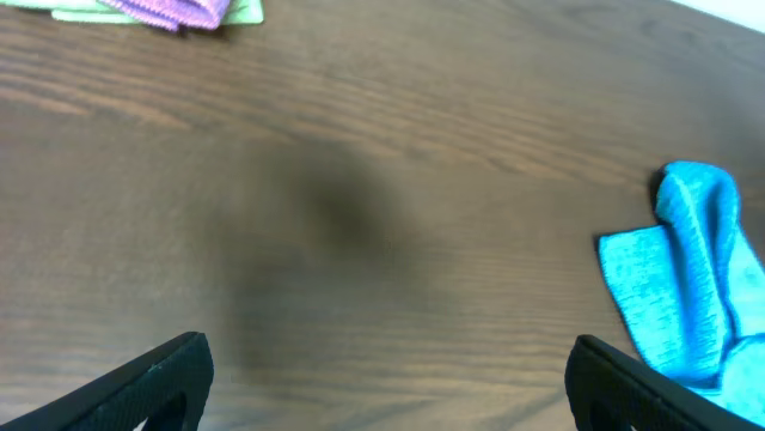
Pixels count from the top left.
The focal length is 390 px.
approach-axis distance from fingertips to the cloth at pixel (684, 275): 223 mm.
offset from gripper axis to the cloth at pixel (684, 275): Right: 274 mm and down: 132 mm.
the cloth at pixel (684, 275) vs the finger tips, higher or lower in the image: Higher.
